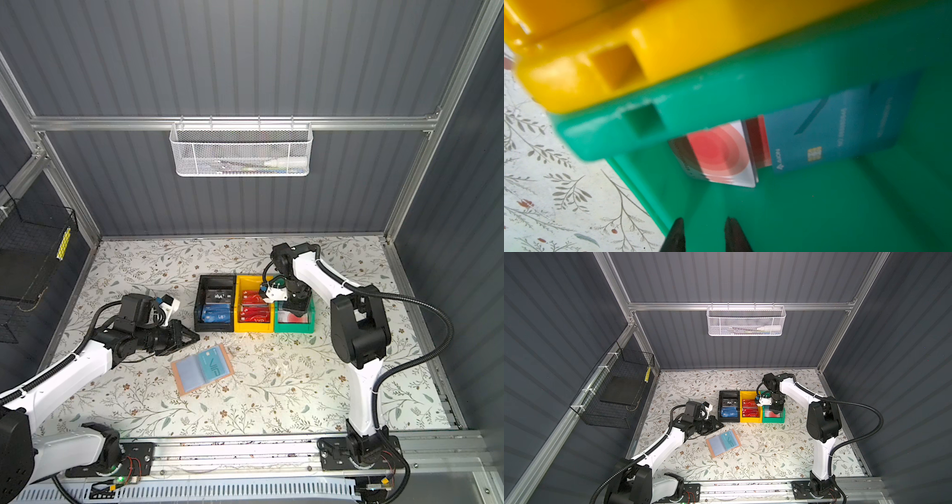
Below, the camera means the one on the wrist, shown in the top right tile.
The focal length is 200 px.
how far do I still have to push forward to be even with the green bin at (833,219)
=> About 0.4 in, forward only.
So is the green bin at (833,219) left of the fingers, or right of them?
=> It's right for the green bin at (833,219).
